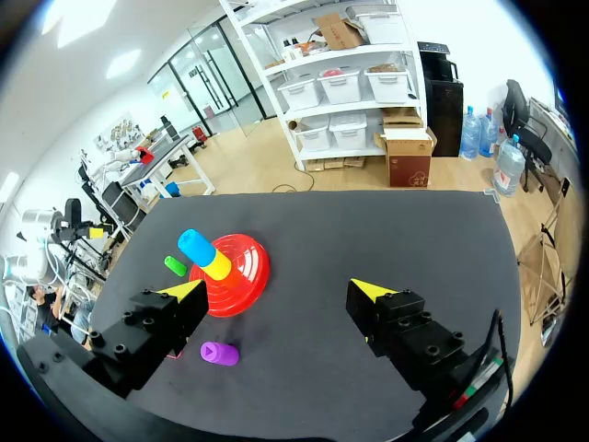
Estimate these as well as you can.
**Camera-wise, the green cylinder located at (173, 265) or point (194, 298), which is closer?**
point (194, 298)

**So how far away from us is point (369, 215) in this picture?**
about 334 mm

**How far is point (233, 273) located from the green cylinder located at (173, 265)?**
about 165 mm

